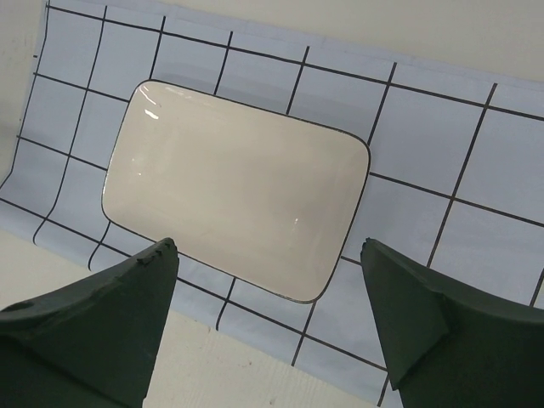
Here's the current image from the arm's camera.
more distant: the surface at (x=433, y=326) or the surface at (x=399, y=92):
surface at (x=399, y=92)
the surface at (x=205, y=131) depth value (cm):
33.5
range to the surface at (x=452, y=274) (cm):
28.4
